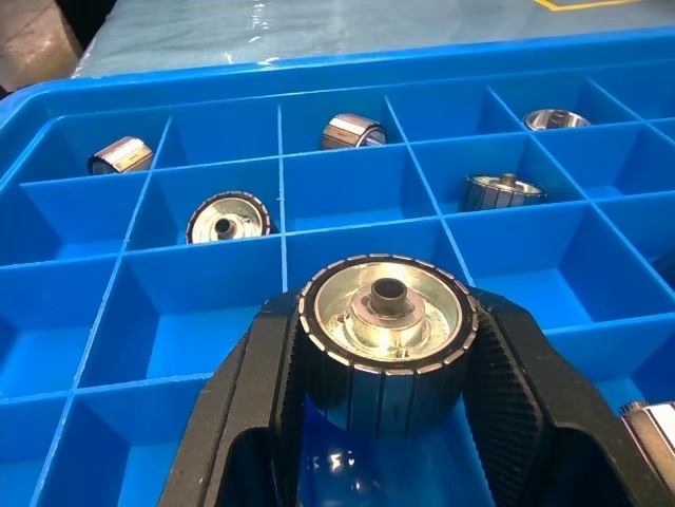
Work out how far point 402,380 is from the camera's viewpoint. (in cm)
7.2 cm
If I'm looking through this camera, how far away is point 674,250 in cm?
15.9 cm
what is distance of point 637,395 to the camera
(in cm)
13.9 cm
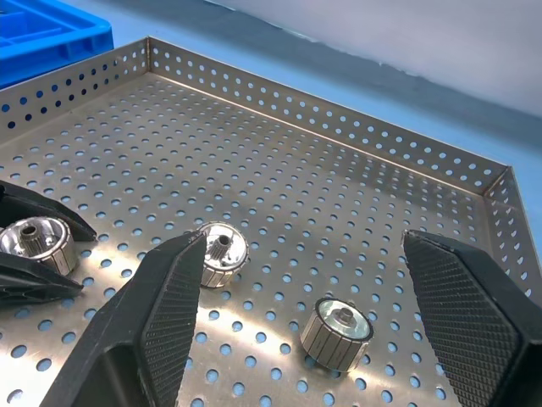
Work out how far point 223,74 is from the camera's viewpoint. (in cm)
36.5 cm
If I'm looking through this camera, how far away is point 75,50 in cm?
31.3 cm
what is distance of point 30,229 to the camera
(in cm)
18.7 cm
